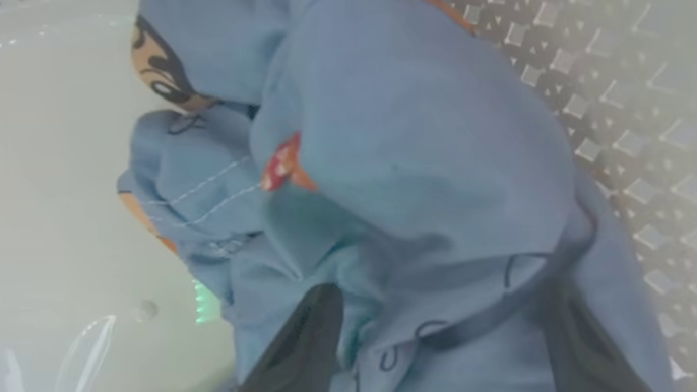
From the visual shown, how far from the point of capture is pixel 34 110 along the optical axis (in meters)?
0.214

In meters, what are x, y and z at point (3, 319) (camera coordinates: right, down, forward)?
(-0.131, 0.048, 0.217)

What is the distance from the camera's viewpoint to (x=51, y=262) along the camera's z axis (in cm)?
21.9

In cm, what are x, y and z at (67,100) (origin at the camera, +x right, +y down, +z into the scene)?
(-10.6, -3.7, 21.6)

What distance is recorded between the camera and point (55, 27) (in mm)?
205

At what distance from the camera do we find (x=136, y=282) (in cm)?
22.4

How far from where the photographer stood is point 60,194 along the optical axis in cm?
21.9

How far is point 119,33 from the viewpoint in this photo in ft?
0.701

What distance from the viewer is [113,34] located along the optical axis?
0.213 meters

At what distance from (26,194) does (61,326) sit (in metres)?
0.054

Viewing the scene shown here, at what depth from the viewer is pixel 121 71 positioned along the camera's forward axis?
0.218 metres

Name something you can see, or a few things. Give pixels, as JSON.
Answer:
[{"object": "clothes", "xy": [417, 157]}]
